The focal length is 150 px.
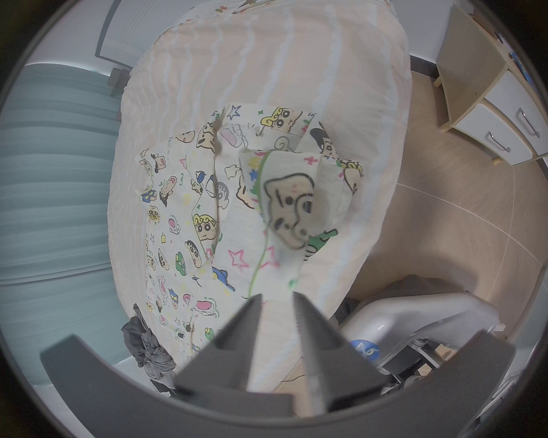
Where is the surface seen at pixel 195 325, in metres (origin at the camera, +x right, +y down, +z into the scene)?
(-0.159, 0.217, 0.239)

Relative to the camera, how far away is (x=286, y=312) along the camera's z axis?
0.17 m

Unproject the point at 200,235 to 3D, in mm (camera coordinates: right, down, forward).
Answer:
(-104, 23, 197)

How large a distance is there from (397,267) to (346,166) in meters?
0.56

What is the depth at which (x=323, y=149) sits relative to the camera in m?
0.12

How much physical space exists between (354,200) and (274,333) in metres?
0.20

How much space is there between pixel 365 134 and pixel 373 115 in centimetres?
2.6

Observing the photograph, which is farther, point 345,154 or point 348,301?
point 348,301

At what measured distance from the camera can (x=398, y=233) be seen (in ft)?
1.42

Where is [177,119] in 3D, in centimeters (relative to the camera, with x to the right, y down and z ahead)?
(-21.0, -21.8, 24.8)

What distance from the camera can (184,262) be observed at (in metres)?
0.25

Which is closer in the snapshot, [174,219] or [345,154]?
[345,154]

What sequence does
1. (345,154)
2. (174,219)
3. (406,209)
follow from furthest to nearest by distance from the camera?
(406,209)
(174,219)
(345,154)

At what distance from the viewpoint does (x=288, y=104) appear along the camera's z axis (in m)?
0.15

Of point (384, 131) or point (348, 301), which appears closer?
point (384, 131)

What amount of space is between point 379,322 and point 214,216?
43.7 cm

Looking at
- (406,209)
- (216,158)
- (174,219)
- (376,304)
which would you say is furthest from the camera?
(406,209)

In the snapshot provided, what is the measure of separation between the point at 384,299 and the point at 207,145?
1.627 feet

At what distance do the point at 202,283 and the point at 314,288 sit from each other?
0.17 meters

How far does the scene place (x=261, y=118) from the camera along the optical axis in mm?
160

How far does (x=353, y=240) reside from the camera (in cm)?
13.5

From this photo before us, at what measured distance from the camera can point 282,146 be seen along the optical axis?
0.15m

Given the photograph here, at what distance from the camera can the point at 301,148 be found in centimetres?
13.2
